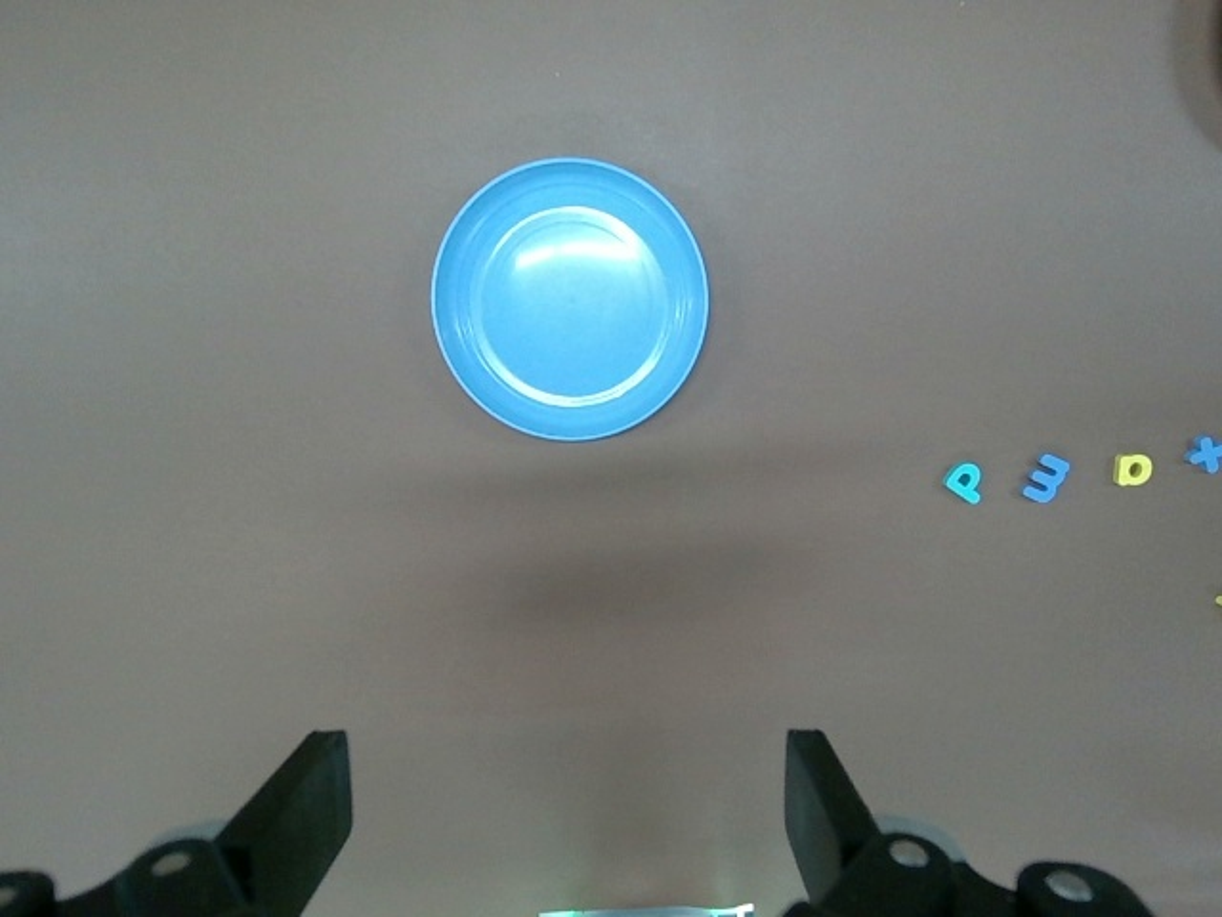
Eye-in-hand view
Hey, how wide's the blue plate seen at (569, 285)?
~195 millimetres

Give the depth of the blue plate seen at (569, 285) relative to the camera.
~542 millimetres

